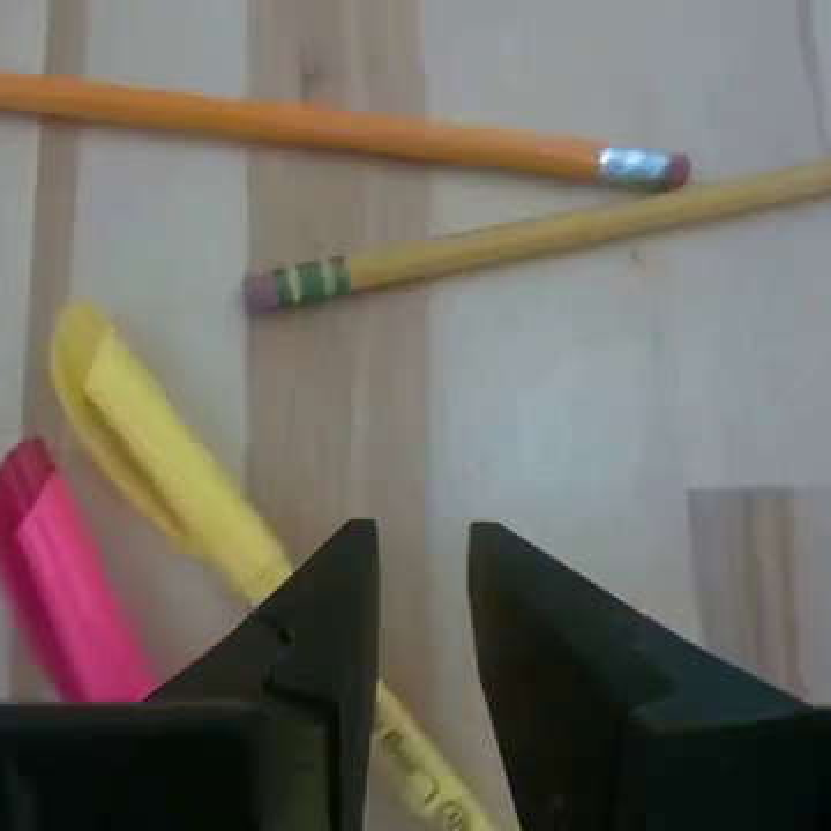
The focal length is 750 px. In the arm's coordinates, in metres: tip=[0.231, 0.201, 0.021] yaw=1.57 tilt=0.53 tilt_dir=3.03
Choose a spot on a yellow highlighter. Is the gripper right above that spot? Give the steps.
Yellow highlighter: at (178, 490)
Spot straight below the gripper: (395, 547)
Gap right in the image ≈ -0.041 m
Gap up in the image ≈ 0.010 m
Image right, in the arm's axes = (cos(yaw), sin(yaw)) = (cos(1.57), sin(1.57)) = (0.001, 1.000)
Image up, in the arm's axes = (-sin(yaw), cos(yaw)) = (-1.000, 0.001)
Move = gap right × image right + gap up × image up = -0.041 × (0.001, 1.000) + 0.010 × (-1.000, 0.001) = (-0.010, -0.041) m
Goal = tip + move = (0.231, 0.201) + (-0.010, -0.041) = (0.221, 0.160) m
Length of the move = √((-0.010)² + (-0.041)²) = 0.042 m
Lined up (within 0.02 m)? 0.042 ≥ 0.02, so no
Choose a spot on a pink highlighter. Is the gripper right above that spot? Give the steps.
Pink highlighter: at (65, 580)
Spot straight below the gripper: (395, 547)
Gap right in the image ≈ -0.060 m
Gap up in the image ≈ -0.006 m
Image right, in the arm's axes = (cos(yaw), sin(yaw)) = (cos(1.57), sin(1.57)) = (0.001, 1.000)
Image up, in the arm's axes = (-sin(yaw), cos(yaw)) = (-1.000, 0.001)
Move = gap right × image right + gap up × image up = -0.060 × (0.001, 1.000) + (-0.006) × (-1.000, 0.001) = (0.006, -0.060) m
Goal = tip + move = (0.231, 0.201) + (0.006, -0.060) = (0.237, 0.141) m
Length of the move = √(0.006² + (-0.060)²) = 0.060 m
Lined up (within 0.02 m)? 0.060 ≥ 0.02, so no
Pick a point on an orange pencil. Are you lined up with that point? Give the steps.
Orange pencil: at (236, 116)
Spot straight below the gripper: (395, 547)
Gap right in the image ≈ -0.033 m
Gap up in the image ≈ 0.089 m
Image right, in the arm's axes = (cos(yaw), sin(yaw)) = (cos(1.57), sin(1.57)) = (0.001, 1.000)
Image up, in the arm's axes = (-sin(yaw), cos(yaw)) = (-1.000, 0.001)
Move = gap right × image right + gap up × image up = -0.033 × (0.001, 1.000) + 0.089 × (-1.000, 0.001) = (-0.089, -0.033) m
Goal = tip + move = (0.231, 0.201) + (-0.089, -0.033) = (0.142, 0.168) m
Length of the move = √((-0.089)² + (-0.033)²) = 0.095 m
Lined up (within 0.02 m)? 0.095 ≥ 0.02, so no
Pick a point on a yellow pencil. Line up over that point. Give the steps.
Yellow pencil: at (626, 213)
Spot straight below the gripper: (395, 547)
Gap right in the image ≈ 0.050 m
Gap up in the image ≈ 0.070 m
Image right, in the arm's axes = (cos(yaw), sin(yaw)) = (cos(1.57), sin(1.57)) = (0.001, 1.000)
Image up, in the arm's axes = (-sin(yaw), cos(yaw)) = (-1.000, 0.001)
Move = gap right × image right + gap up × image up = 0.050 × (0.001, 1.000) + 0.070 × (-1.000, 0.001) = (-0.070, 0.050) m
Goal = tip + move = (0.231, 0.201) + (-0.070, 0.050) = (0.161, 0.251) m
Length of the move = √((-0.070)² + 0.050²) = 0.086 m
Lined up before the move (within 0.02 m)? 0.086 ≥ 0.02, so no
